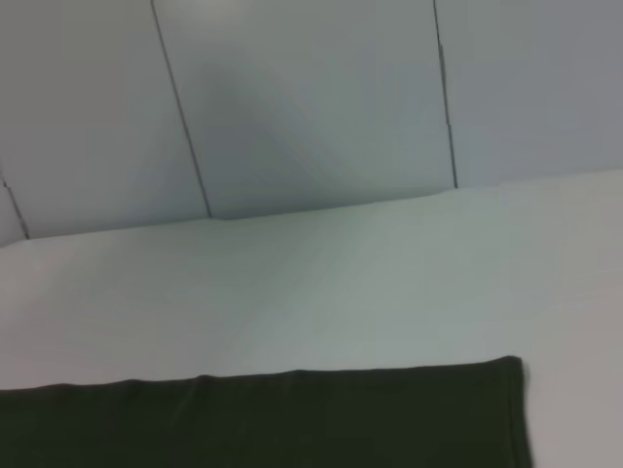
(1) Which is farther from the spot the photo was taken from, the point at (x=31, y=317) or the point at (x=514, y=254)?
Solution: The point at (x=31, y=317) is deeper.
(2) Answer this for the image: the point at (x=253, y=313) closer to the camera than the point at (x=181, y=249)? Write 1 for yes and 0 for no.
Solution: 1
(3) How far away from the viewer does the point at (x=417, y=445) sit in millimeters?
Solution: It's 376 millimeters away.
